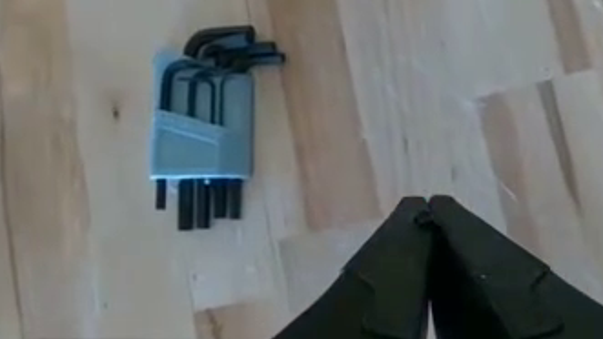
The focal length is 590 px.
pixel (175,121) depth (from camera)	24.2 cm.
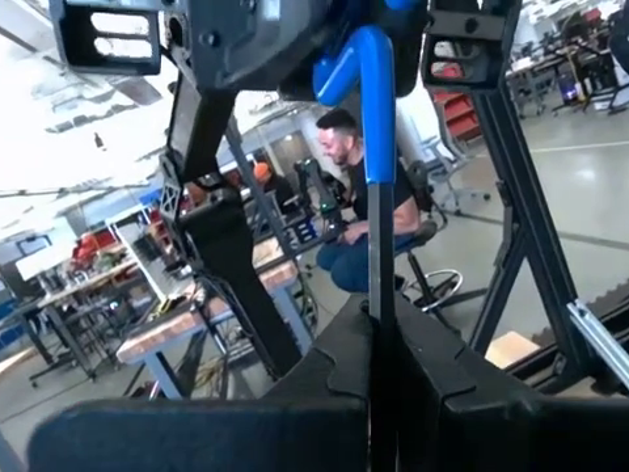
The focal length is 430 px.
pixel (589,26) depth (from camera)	463.4 cm.
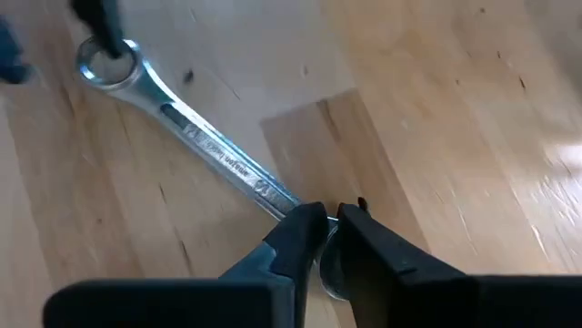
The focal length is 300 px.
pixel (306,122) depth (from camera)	10.3 cm.
